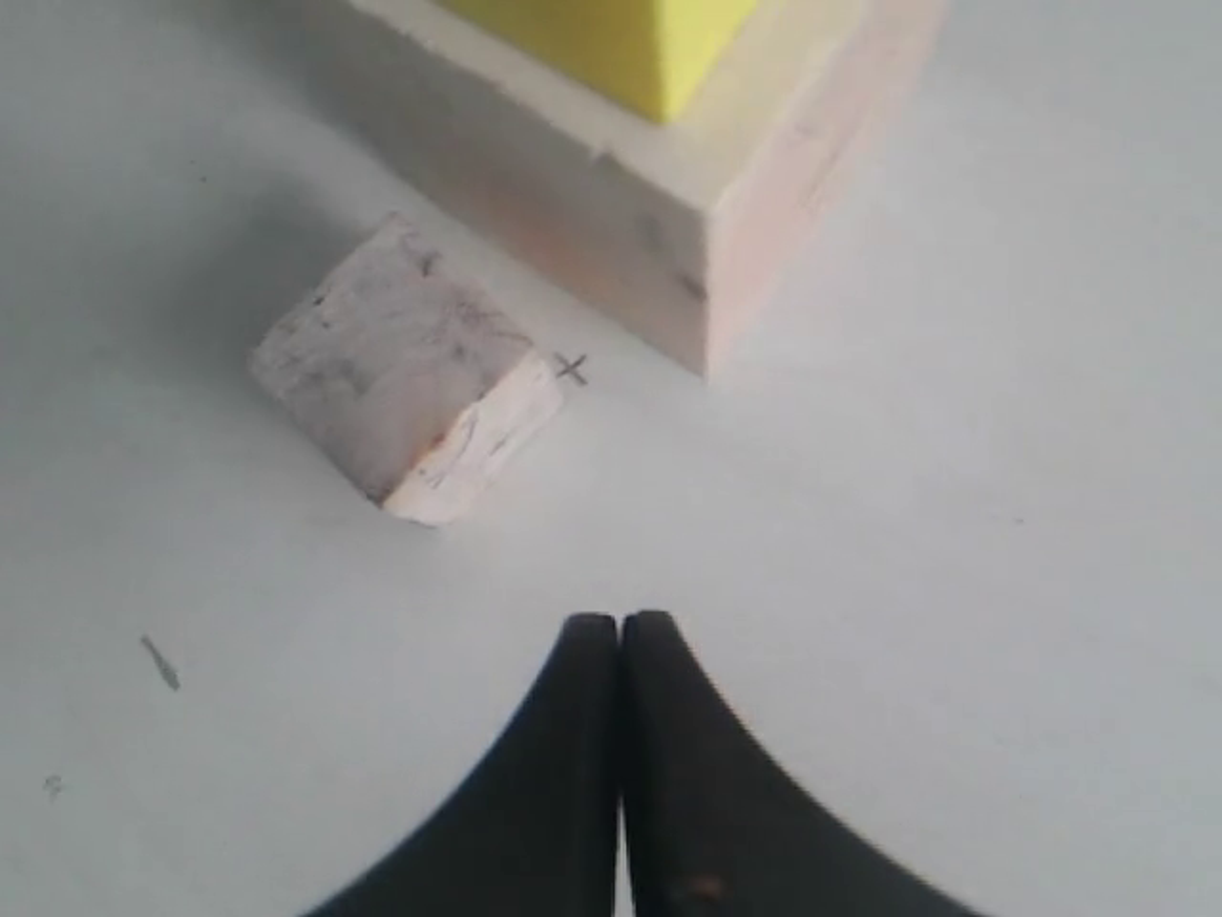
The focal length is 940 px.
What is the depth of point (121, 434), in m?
0.215
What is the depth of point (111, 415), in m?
0.216
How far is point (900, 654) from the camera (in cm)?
18.6
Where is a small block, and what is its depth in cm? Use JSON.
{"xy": [401, 371], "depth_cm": 16.6}
